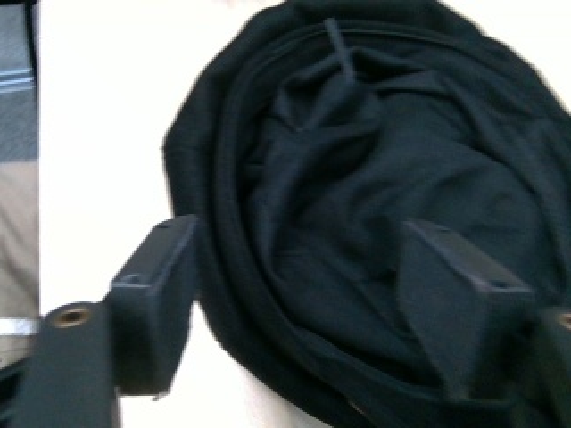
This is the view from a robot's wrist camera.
> How far does the hat seen at (347, 161) sit from point (370, 255)?
A. 5 cm
B. 8 cm
A
> The hat seen at (347, 161) vs point (43, 352), which is nearer the lens?
A. the hat seen at (347, 161)
B. point (43, 352)
B
> Does the camera see point (325, 18) at a greater distance than point (366, 273)?
A. No
B. Yes
B
> which one is more distant point (120, 200) or point (295, 327)
A. point (295, 327)
B. point (120, 200)
B
> Guess how far point (302, 214) is from the lens.
A. 7 cm
B. 19 cm
C. 11 cm
D. 4 cm
B
